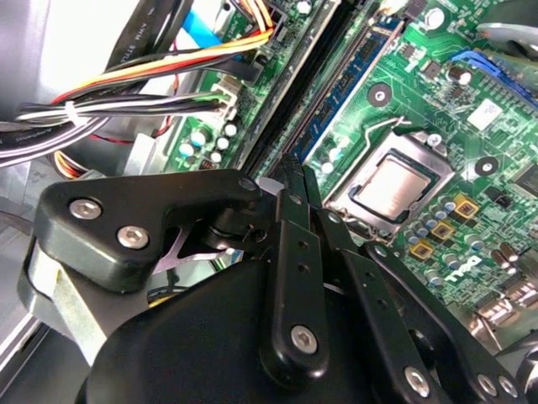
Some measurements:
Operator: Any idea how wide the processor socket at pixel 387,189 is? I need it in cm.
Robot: 5.6 centimetres
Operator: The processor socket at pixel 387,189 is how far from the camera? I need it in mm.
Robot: 188 millimetres
